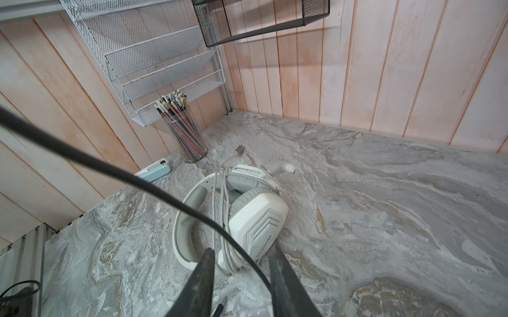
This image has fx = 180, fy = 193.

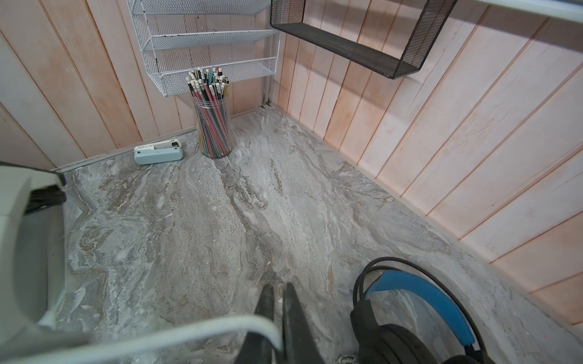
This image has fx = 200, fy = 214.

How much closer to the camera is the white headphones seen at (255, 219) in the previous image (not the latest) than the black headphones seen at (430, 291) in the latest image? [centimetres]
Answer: 10.0 centimetres
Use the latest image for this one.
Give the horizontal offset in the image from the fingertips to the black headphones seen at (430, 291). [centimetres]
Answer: 25.7 centimetres to the right
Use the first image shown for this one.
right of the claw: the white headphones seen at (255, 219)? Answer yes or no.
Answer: Yes
